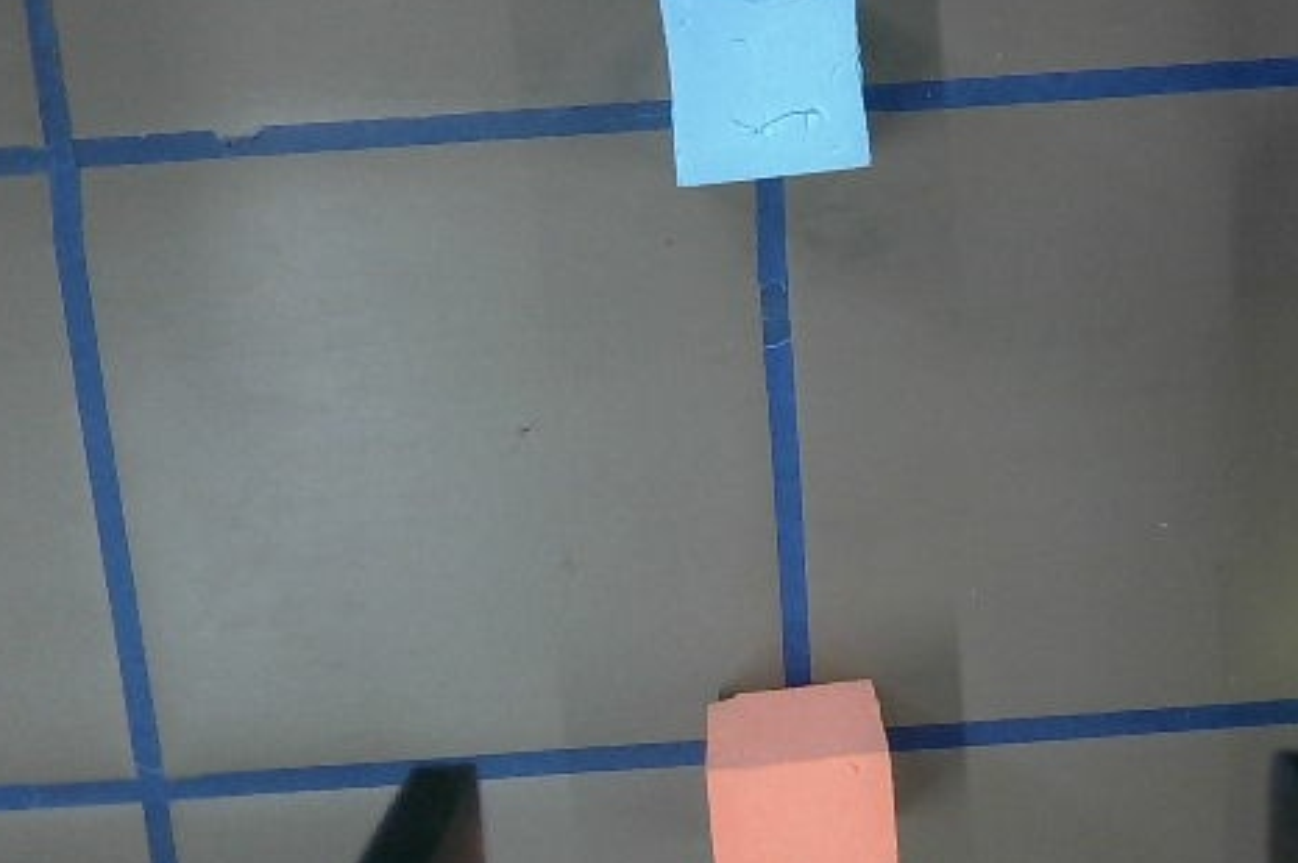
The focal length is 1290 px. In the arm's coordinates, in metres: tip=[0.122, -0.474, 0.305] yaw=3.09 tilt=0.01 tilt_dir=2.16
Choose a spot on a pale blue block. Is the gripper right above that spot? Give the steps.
Pale blue block: pixel (761, 48)
Where the gripper would land: (802, 393)
Gap right in the picture ≈ -0.013 m
Gap up in the picture ≈ 0.116 m
Picture right, in the arm's axes = (cos(yaw), sin(yaw)) = (cos(3.09), sin(3.09)) = (-0.999, 0.052)
Picture up, in the arm's axes = (-sin(yaw), cos(yaw)) = (-0.052, -0.999)
Move = gap right × picture right + gap up × picture up = -0.013 × (-0.999, 0.052) + 0.116 × (-0.052, -0.999) = (0.007, -0.117) m
New position = tip + move = (0.122, -0.474) + (0.007, -0.117) = (0.129, -0.591) m
Length of the move = √(0.007² + (-0.117)²) = 0.117 m
Lined up (within 0.02 m)? 0.117 ≥ 0.02, so no
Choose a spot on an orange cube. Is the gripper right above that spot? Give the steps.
Orange cube: pixel (800, 786)
Where the gripper would land: (802, 393)
Gap right in the picture ≈ -0.004 m
Gap up in the picture ≈ -0.124 m
Picture right, in the arm's axes = (cos(yaw), sin(yaw)) = (cos(3.09), sin(3.09)) = (-0.999, 0.052)
Picture up, in the arm's axes = (-sin(yaw), cos(yaw)) = (-0.052, -0.999)
Move = gap right × picture right + gap up × picture up = -0.004 × (-0.999, 0.052) + (-0.124) × (-0.052, -0.999) = (0.010, 0.124) m
New position = tip + move = (0.122, -0.474) + (0.010, 0.124) = (0.132, -0.350) m
Length of the move = √(0.010² + 0.124²) = 0.124 m
Lined up (within 0.02 m)? 0.124 ≥ 0.02, so no
